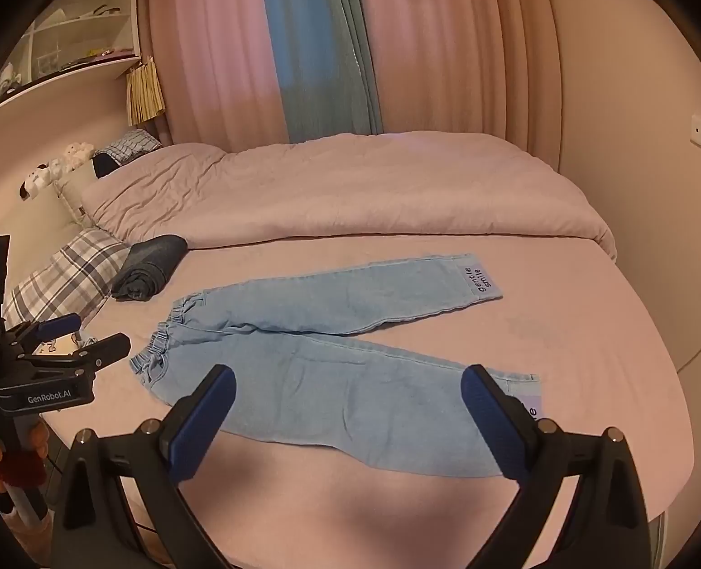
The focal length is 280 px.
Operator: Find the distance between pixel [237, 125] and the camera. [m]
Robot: Roughly 1.444 metres.
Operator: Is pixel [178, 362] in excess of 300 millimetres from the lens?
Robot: yep
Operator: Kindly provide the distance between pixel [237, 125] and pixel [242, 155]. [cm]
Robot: That's roughly 30.0 centimetres.
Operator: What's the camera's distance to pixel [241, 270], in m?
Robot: Its depth is about 0.718 metres.
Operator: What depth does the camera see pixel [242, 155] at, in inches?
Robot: Pixel [242, 155] sits about 53.5 inches away.
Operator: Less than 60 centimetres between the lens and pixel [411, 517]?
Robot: yep
